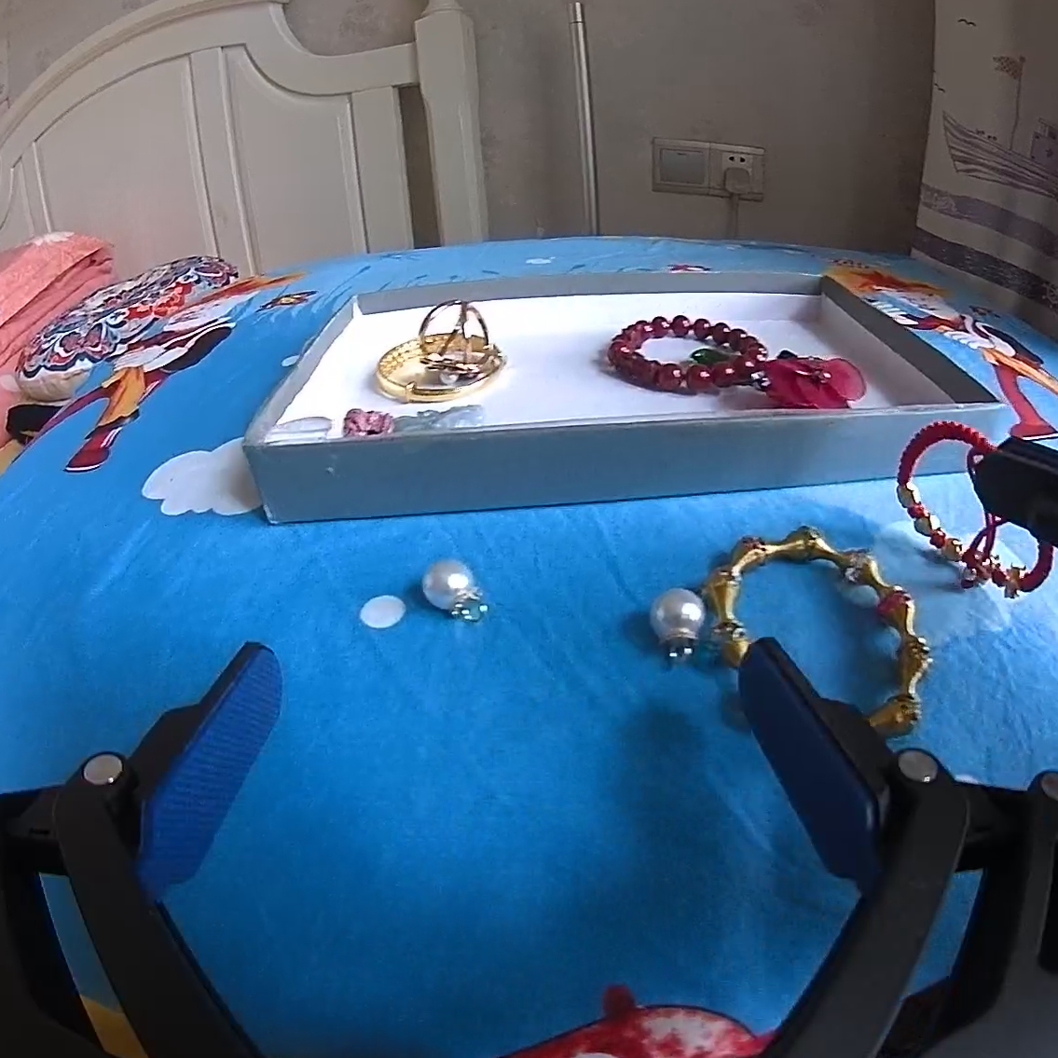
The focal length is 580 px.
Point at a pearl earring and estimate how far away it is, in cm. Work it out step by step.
Location: (447, 584)
Edges: (436, 562), (467, 621)
Size in the image = √((467 - 436)² + (621 - 562)²) = 67 px
True size ≈ 1.8 cm
Distance from the camera = focal length × true size / size in the image = 580 × 1.8 / 67 = 15.6 cm
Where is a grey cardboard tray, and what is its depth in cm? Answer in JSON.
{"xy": [707, 454], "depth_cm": 17.7}
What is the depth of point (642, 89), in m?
0.69
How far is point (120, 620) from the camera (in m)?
0.16
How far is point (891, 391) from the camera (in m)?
0.24
